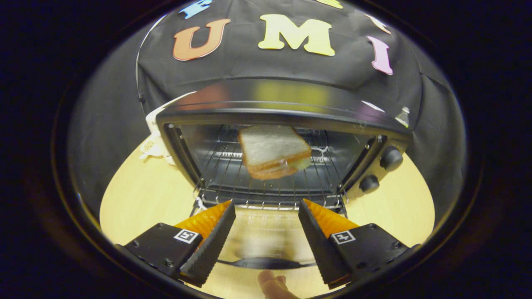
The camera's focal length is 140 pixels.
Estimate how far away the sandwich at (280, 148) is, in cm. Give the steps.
True size ≈ 10.6 cm
Opposite edges: (242, 156), (307, 143)
Size in pixels = sqrt((307 - 242)^2 + (156 - 143)^2) = 66 px
Distance from the camera = focal length * true size / size in pixels = 140 * 10.6 / 66 = 22.5 cm
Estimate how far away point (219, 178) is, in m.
0.25
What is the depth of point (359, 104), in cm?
15.8
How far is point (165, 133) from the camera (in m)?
0.13
